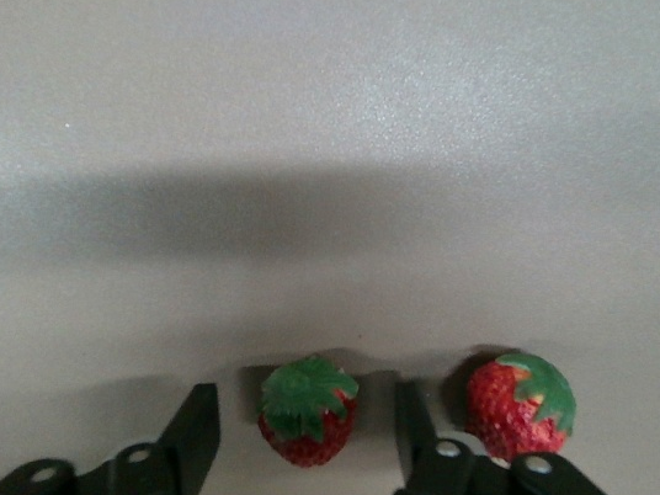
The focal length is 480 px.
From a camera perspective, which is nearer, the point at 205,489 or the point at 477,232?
the point at 477,232

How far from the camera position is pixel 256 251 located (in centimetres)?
15.6

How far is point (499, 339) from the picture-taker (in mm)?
158

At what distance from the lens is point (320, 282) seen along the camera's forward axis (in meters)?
0.16

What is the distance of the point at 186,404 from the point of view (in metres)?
0.14

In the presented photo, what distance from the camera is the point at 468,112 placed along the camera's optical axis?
0.14m

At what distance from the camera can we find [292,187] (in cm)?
15.2

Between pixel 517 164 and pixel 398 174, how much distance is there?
0.123 feet

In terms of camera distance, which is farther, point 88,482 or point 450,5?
point 450,5

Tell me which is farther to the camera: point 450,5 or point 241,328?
point 241,328

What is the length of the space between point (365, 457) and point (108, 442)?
0.09 m

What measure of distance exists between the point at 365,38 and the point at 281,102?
0.105 feet

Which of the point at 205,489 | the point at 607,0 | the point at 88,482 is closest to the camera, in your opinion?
the point at 88,482

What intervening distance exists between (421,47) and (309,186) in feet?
0.18

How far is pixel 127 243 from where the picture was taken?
0.16 m

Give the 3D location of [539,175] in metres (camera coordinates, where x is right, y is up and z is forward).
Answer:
(0.066, 0.023, 0.148)

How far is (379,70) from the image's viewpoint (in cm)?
14.4

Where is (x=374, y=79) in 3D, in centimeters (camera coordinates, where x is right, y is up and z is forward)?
(1.4, 5.2, 14.4)

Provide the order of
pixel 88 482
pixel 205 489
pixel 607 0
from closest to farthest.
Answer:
pixel 88 482 → pixel 607 0 → pixel 205 489

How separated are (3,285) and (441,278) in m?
0.15

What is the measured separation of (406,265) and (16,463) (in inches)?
6.16

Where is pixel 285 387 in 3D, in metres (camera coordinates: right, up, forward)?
(-0.013, -0.042, 0.145)

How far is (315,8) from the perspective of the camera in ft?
0.46
